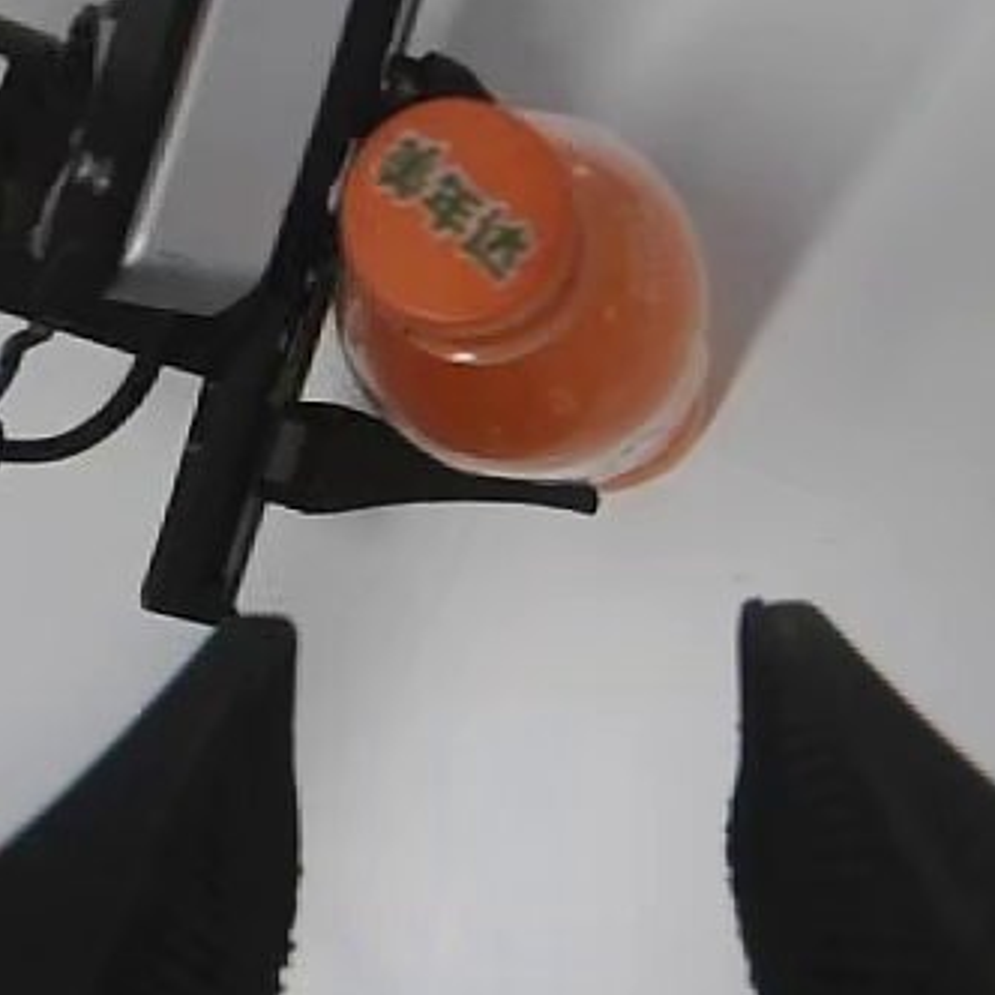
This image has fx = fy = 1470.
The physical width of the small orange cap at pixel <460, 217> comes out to 1.1 in.
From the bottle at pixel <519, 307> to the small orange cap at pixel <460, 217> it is 0.5 in.
